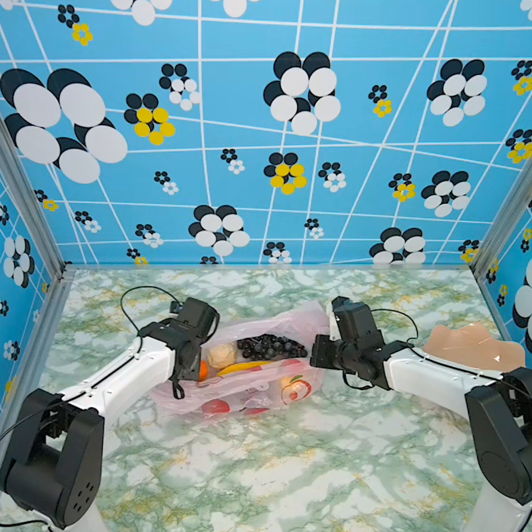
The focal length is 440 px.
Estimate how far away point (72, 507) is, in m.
0.470
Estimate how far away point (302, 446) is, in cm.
90.8
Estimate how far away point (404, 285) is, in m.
1.184
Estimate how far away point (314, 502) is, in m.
0.840
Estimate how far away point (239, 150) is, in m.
1.007
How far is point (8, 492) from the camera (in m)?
0.480
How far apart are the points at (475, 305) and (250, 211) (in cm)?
62.9
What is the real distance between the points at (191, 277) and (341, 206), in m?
0.436
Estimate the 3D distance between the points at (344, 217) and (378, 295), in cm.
22.4
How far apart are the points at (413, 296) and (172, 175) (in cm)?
68.9
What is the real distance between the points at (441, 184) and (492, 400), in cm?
72.9
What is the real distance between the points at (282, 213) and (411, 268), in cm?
41.2
